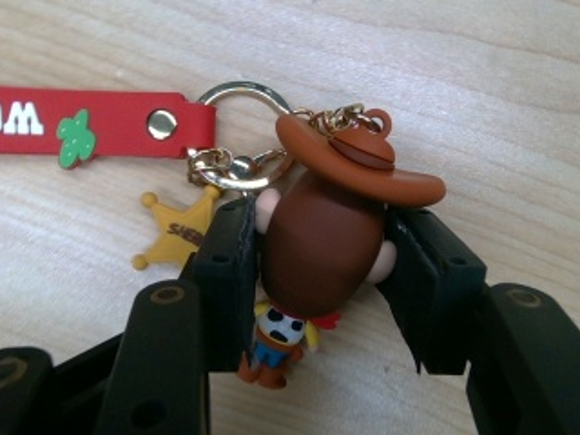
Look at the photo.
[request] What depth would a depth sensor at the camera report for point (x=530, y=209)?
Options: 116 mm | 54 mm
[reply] 116 mm
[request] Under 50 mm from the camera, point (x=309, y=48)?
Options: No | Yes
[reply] No
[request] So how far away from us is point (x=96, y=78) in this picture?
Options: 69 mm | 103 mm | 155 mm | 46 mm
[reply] 103 mm
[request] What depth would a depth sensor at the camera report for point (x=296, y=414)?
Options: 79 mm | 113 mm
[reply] 113 mm
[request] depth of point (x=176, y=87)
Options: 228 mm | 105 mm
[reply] 105 mm
